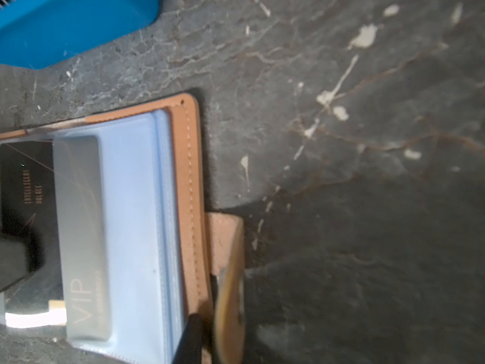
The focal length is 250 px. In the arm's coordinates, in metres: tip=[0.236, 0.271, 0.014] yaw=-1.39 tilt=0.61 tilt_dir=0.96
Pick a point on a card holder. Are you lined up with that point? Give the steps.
Card holder: at (190, 158)
Spot straight below the gripper: (210, 318)
Error right in the image ≈ -0.004 m
Error up in the image ≈ 0.059 m
Image right, in the arm's axes = (cos(yaw), sin(yaw)) = (cos(-1.39), sin(-1.39)) = (0.180, -0.984)
Image up, in the arm's axes = (-sin(yaw), cos(yaw)) = (0.984, 0.180)
Move = error right * image right + error up * image up = -0.004 * (0.180, -0.984) + 0.059 * (0.984, 0.180) = (0.057, 0.015) m
New position = tip + move = (0.236, 0.271) + (0.057, 0.015) = (0.293, 0.286) m
Length of the move = sqrt(0.057^2 + 0.015^2) = 0.059 m
Lined up (within 0.02 m)? 0.059 >= 0.02, so no
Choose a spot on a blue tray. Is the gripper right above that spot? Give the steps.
Blue tray: at (58, 21)
Spot straight below the gripper: (210, 318)
Error right in the image ≈ -0.041 m
Error up in the image ≈ 0.102 m
Image right, in the arm's axes = (cos(yaw), sin(yaw)) = (cos(-1.39), sin(-1.39)) = (0.180, -0.984)
Image up, in the arm's axes = (-sin(yaw), cos(yaw)) = (0.984, 0.180)
Move = error right * image right + error up * image up = -0.041 * (0.180, -0.984) + 0.102 * (0.984, 0.180) = (0.093, 0.059) m
New position = tip + move = (0.236, 0.271) + (0.093, 0.059) = (0.329, 0.330) m
Length of the move = sqrt(0.093^2 + 0.059^2) = 0.110 m
Lined up (within 0.02 m)? 0.110 >= 0.02, so no
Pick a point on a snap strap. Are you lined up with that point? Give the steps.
Snap strap: at (225, 229)
Spot straight below the gripper: (210, 318)
Error right in the image ≈ 0.008 m
Error up in the image ≈ 0.035 m
Image right, in the arm's axes = (cos(yaw), sin(yaw)) = (cos(-1.39), sin(-1.39)) = (0.180, -0.984)
Image up, in the arm's axes = (-sin(yaw), cos(yaw)) = (0.984, 0.180)
Move = error right * image right + error up * image up = 0.008 * (0.180, -0.984) + 0.035 * (0.984, 0.180) = (0.036, -0.002) m
New position = tip + move = (0.236, 0.271) + (0.036, -0.002) = (0.272, 0.269) m
Length of the move = sqrt(0.036^2 + (-0.002)^2) = 0.036 m
Lined up (within 0.02 m)? 0.036 >= 0.02, so no
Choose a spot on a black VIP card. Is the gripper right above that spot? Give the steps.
Black VIP card: at (26, 189)
Spot straight below the gripper: (210, 318)
Error right in the image ≈ -0.091 m
Error up in the image ≈ 0.046 m
Image right, in the arm's axes = (cos(yaw), sin(yaw)) = (cos(-1.39), sin(-1.39)) = (0.180, -0.984)
Image up, in the arm's axes = (-sin(yaw), cos(yaw)) = (0.984, 0.180)
Move = error right * image right + error up * image up = -0.091 * (0.180, -0.984) + 0.046 * (0.984, 0.180) = (0.029, 0.098) m
New position = tip + move = (0.236, 0.271) + (0.029, 0.098) = (0.265, 0.369) m
Length of the move = sqrt(0.029^2 + 0.098^2) = 0.102 m
Lined up (within 0.02 m)? 0.102 >= 0.02, so no
